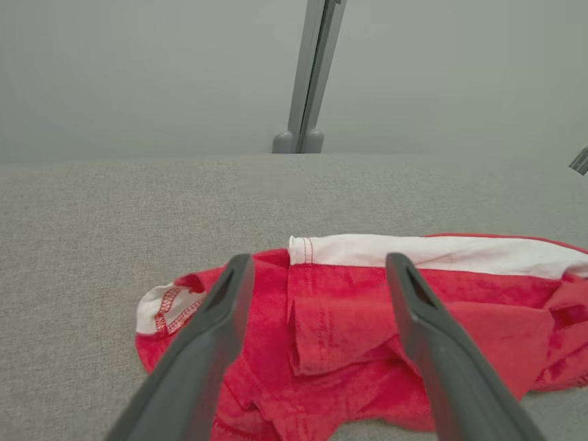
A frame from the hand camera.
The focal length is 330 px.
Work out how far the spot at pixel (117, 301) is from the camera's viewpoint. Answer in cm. Around 22.8 centimetres.
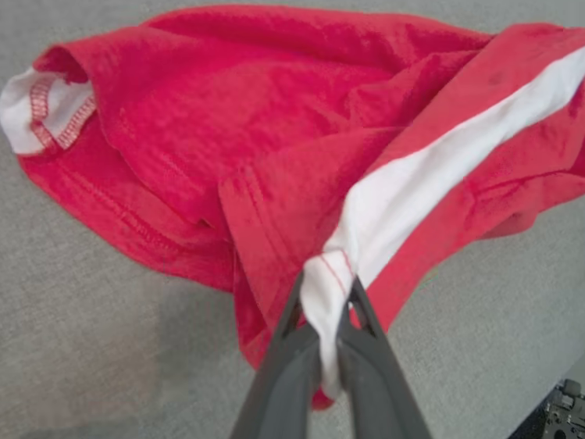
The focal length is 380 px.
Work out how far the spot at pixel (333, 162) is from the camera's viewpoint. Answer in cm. Around 18.8 centimetres.
